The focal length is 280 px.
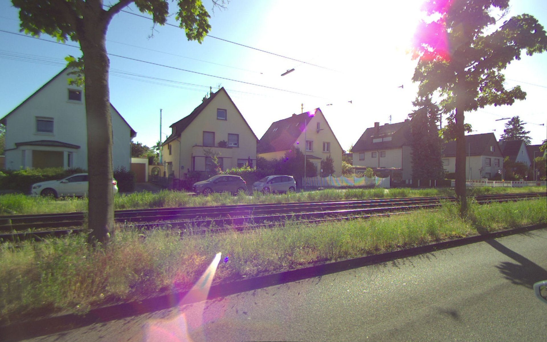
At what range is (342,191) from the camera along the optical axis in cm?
1796

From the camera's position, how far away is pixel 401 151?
1869 inches

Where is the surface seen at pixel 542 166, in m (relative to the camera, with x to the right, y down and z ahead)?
(65.40, -1.52, 68.70)

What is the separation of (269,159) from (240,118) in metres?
6.61

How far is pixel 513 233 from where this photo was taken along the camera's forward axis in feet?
23.8

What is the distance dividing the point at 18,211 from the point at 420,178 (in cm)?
4268

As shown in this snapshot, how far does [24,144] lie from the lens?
2209cm

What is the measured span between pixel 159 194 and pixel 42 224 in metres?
5.04

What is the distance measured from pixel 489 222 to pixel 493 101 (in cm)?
463

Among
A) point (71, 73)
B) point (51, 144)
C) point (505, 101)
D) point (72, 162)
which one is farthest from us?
point (72, 162)

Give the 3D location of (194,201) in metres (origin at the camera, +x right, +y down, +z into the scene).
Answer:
(-3.58, 1.22, 12.41)

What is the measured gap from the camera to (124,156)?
26.4 m

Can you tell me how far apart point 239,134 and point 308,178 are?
935cm

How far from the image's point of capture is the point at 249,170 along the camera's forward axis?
1043 inches

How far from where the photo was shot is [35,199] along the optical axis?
10.3 meters

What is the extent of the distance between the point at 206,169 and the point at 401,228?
20862mm

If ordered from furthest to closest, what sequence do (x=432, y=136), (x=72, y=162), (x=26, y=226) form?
(x=432, y=136)
(x=72, y=162)
(x=26, y=226)

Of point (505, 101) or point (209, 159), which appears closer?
point (505, 101)

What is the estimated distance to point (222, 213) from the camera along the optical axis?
10.0m

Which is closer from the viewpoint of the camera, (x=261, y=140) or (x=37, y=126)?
(x=37, y=126)

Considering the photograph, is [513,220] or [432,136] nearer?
[513,220]

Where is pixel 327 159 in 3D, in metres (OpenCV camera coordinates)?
(6.71, -1.73, 36.21)

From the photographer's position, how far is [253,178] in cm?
2333
